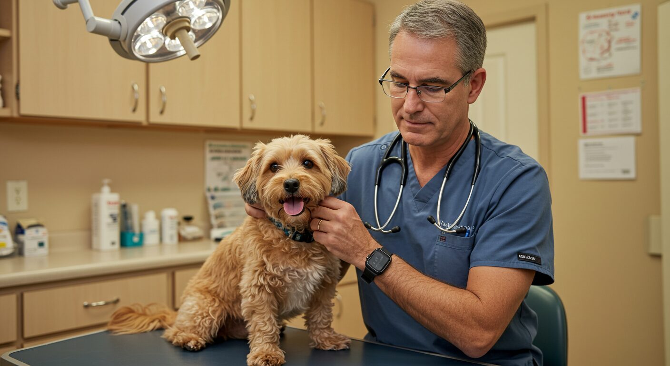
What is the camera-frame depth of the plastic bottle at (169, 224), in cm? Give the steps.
Edges: (169, 207), (169, 244)
Real size parallel to the image plane ~ 20.3 cm
Size in pixels = 244 - 207 = 37 px
Focal length ~ 530 px
Distance = focal length * real size / size in pixels = 530 * 20.3 / 37 = 290.8 cm
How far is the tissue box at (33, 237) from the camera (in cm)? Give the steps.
Edges: (31, 218), (31, 256)
Real size parallel to the image plane ~ 17.2 cm
Size in pixels = 256 - 218 = 38 px
Distance = focal length * real size / size in pixels = 530 * 17.2 / 38 = 239.9 cm
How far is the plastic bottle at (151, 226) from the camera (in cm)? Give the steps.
Edges: (150, 210), (151, 245)
Real size parallel to the image plane ~ 19.1 cm
Size in pixels = sqrt((151 - 150)**2 + (245 - 210)**2) = 35 px
Distance = focal length * real size / size in pixels = 530 * 19.1 / 35 = 289.2 cm
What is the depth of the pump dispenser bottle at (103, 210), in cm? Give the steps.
Edges: (105, 178), (105, 250)
Real size parallel to the image plane ~ 35.9 cm
Size in pixels = 250 - 178 = 72 px
Distance = focal length * real size / size in pixels = 530 * 35.9 / 72 = 264.3 cm
